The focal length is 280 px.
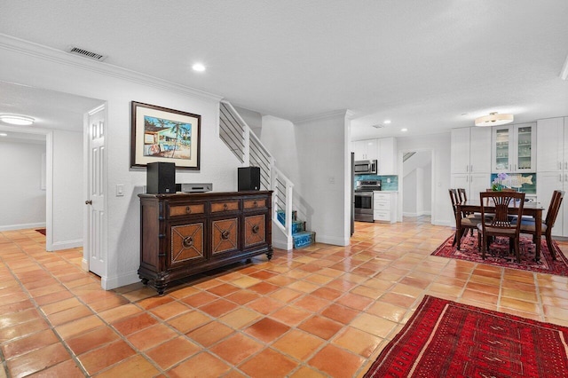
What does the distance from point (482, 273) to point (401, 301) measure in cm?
159

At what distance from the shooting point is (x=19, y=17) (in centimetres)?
211

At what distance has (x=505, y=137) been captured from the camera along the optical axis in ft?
20.9

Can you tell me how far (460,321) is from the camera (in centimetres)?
232

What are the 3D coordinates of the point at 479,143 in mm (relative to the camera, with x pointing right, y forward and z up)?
(4581, 6605, 1070)

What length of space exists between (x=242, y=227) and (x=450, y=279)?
2647mm

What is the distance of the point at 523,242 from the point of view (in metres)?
5.25

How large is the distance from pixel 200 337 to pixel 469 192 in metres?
6.93

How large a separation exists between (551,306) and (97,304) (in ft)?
14.0

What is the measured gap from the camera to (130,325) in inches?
90.4

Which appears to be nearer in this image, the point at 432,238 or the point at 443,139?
the point at 432,238

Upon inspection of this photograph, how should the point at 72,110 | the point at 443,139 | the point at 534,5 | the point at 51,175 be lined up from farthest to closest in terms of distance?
the point at 443,139, the point at 51,175, the point at 72,110, the point at 534,5

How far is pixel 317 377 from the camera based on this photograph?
1675mm

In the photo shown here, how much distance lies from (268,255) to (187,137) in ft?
6.65

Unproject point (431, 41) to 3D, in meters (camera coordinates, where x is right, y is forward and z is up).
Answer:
(1.34, 2.55, 1.34)

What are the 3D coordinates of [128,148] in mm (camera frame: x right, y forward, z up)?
(-1786, 3236, 463)

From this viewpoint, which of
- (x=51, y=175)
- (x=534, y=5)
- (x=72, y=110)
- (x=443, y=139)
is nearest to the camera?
(x=534, y=5)

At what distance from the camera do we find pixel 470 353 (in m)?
1.89

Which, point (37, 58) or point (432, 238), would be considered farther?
point (432, 238)

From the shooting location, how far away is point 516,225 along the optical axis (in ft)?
13.4

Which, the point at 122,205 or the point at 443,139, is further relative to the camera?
the point at 443,139

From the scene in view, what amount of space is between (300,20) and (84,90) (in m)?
2.36

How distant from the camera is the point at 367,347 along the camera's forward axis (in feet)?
6.49
